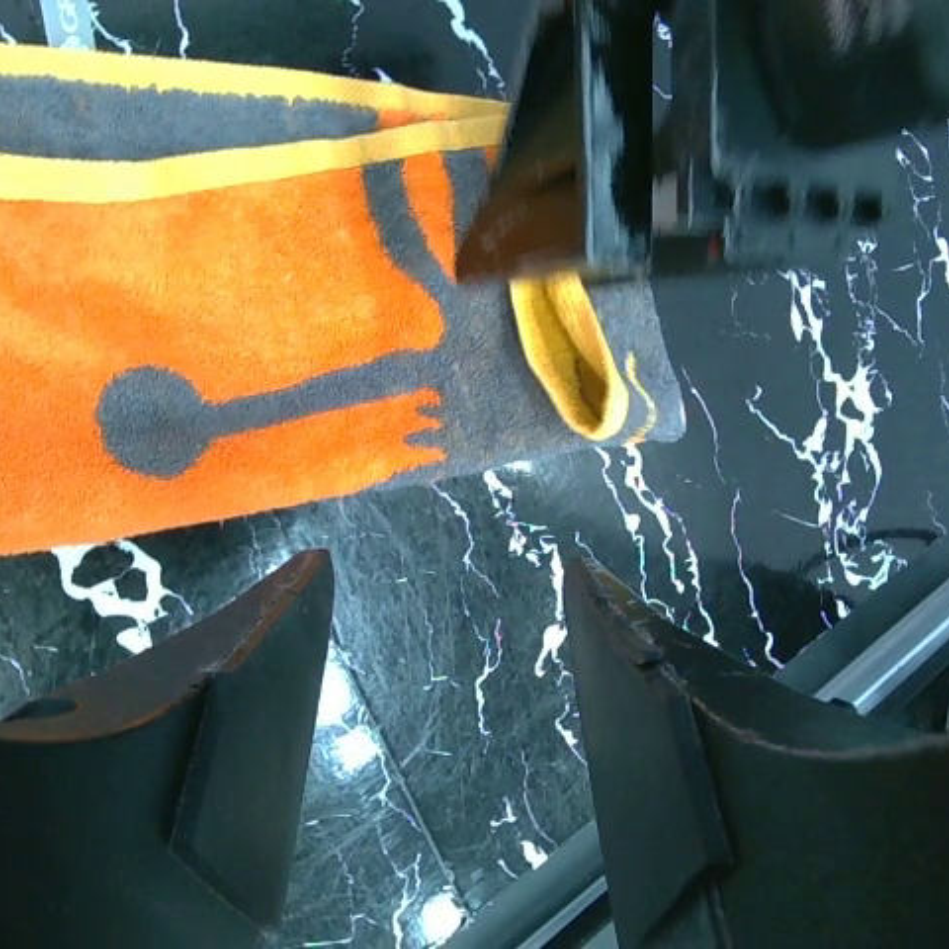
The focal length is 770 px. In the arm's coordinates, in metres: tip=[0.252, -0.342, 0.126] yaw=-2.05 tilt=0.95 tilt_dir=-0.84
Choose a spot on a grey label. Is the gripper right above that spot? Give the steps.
Grey label: at (70, 38)
Spot straight below the gripper: (293, 536)
Offset right in the image ≈ -0.068 m
Offset up in the image ≈ 0.144 m
Image right, in the arm's axes = (cos(yaw), sin(yaw)) = (cos(-2.05), sin(-2.05)) = (-0.461, -0.887)
Image up, in the arm's axes = (-sin(yaw), cos(yaw)) = (0.887, -0.461)
Move = offset right * image right + offset up * image up = -0.068 * (-0.461, -0.887) + 0.144 * (0.887, -0.461) = (0.159, -0.006) m
Goal = tip + move = (0.252, -0.342) + (0.159, -0.006) = (0.411, -0.348) m
Length of the move = sqrt(0.159^2 + (-0.006)^2) = 0.159 m
Lined up (within 0.02 m)? 0.159 >= 0.02, so no
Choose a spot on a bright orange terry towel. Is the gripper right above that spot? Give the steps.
Bright orange terry towel: at (145, 295)
Spot straight below the gripper: (293, 536)
Offset right in the image ≈ -0.047 m
Offset up in the image ≈ 0.071 m
Image right, in the arm's axes = (cos(yaw), sin(yaw)) = (cos(-2.05), sin(-2.05)) = (-0.461, -0.887)
Image up, in the arm's axes = (-sin(yaw), cos(yaw)) = (0.887, -0.461)
Move = offset right * image right + offset up * image up = -0.047 * (-0.461, -0.887) + 0.071 * (0.887, -0.461) = (0.085, 0.009) m
Goal = tip + move = (0.252, -0.342) + (0.085, 0.009) = (0.337, -0.333) m
Length of the move = sqrt(0.085^2 + 0.009^2) = 0.085 m
Lined up (within 0.02 m)? 0.085 >= 0.02, so no
